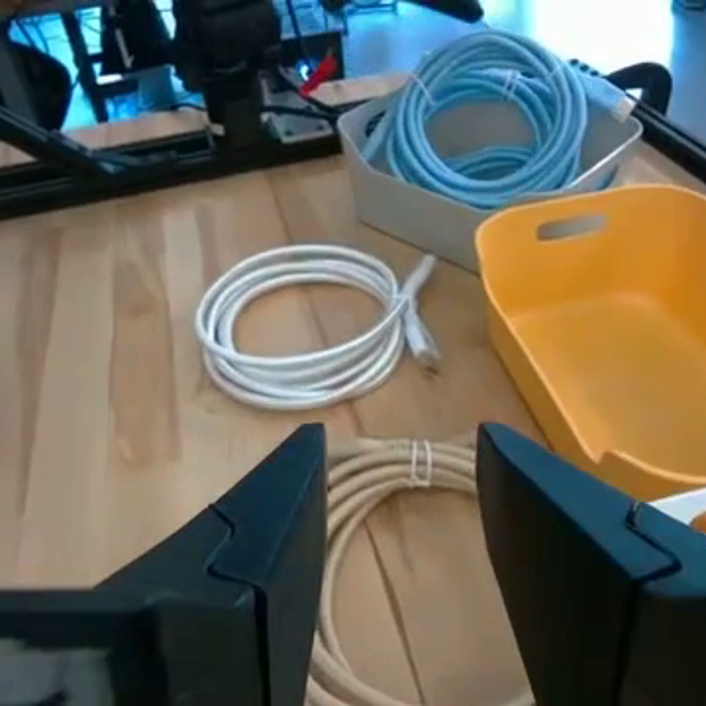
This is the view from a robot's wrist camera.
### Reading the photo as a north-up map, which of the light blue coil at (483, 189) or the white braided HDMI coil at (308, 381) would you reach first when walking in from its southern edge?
the white braided HDMI coil

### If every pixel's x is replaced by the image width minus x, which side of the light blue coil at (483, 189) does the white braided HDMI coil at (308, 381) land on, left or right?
right

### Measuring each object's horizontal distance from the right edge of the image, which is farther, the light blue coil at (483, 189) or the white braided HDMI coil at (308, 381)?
the white braided HDMI coil

